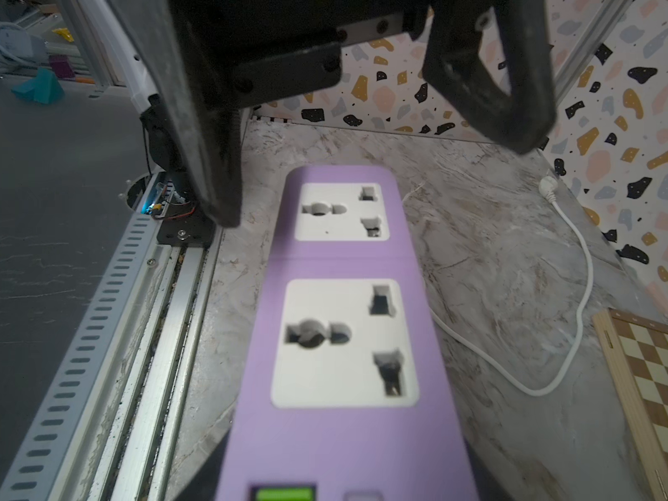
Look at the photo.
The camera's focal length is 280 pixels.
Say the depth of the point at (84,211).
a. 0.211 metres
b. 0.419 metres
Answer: b
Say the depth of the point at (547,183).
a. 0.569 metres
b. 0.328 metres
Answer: a
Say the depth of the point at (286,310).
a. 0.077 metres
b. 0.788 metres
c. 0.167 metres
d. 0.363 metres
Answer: a
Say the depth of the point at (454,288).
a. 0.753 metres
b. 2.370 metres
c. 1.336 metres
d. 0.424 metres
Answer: d
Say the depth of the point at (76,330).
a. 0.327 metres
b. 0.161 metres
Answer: a
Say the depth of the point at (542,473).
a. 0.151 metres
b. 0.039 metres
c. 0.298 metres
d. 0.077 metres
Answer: c
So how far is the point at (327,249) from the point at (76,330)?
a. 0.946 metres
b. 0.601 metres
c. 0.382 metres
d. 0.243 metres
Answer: c
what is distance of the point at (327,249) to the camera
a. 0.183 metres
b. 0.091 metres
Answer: b
